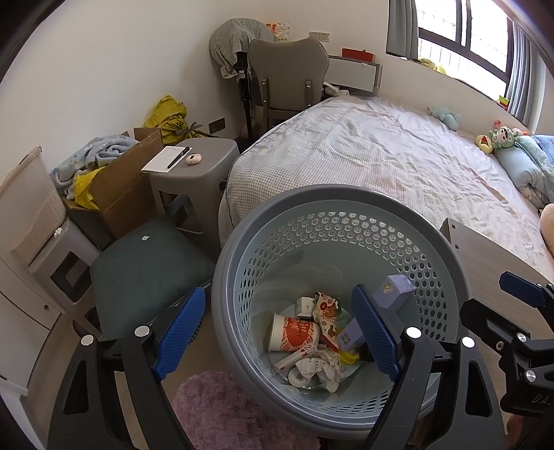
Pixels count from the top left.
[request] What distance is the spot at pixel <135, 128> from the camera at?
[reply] Approx. 81.6 centimeters.
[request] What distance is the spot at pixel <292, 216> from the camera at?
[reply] Approx. 25.2 centimeters.
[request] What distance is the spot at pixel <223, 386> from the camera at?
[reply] Approx. 23.0 centimeters.
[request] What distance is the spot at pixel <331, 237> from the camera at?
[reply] Approx. 30.0 centimeters.
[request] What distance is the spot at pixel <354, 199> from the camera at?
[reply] Approx. 25.5 centimeters.
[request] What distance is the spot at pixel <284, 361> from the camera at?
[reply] Approx. 32.1 centimeters.
